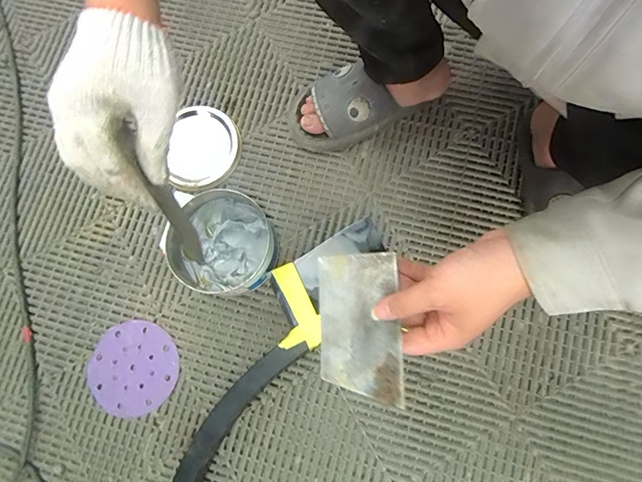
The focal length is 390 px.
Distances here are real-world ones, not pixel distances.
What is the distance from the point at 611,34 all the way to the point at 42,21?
92.5 cm

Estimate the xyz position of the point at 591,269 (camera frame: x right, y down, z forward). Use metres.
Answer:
(0.181, 0.019, 0.260)

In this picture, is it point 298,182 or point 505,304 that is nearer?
point 505,304

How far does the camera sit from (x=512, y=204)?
23.82 inches

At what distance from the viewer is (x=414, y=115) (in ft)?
2.145

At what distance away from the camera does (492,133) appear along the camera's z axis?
0.631m

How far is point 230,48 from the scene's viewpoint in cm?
71.4

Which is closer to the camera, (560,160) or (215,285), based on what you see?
(560,160)

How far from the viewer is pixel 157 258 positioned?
647 mm

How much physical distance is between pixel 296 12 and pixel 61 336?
689 millimetres

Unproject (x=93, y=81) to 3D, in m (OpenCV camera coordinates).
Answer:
(-0.153, -0.108, 0.263)

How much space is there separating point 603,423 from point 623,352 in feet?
0.328

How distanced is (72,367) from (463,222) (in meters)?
0.655

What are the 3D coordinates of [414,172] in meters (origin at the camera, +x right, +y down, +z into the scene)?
(0.155, -0.114, 0.643)

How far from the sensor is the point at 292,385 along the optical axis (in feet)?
1.928

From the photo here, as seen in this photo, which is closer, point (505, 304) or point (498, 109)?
point (505, 304)

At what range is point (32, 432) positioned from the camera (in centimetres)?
58.1

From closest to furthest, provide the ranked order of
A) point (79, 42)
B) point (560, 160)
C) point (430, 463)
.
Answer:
1. point (79, 42)
2. point (560, 160)
3. point (430, 463)

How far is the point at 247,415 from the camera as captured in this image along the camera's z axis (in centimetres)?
58.0

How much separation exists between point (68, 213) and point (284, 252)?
1.236 feet

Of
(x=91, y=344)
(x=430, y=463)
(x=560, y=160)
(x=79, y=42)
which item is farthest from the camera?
(x=91, y=344)

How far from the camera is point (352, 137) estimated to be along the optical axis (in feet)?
2.090

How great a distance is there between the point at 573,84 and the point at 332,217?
0.445 m
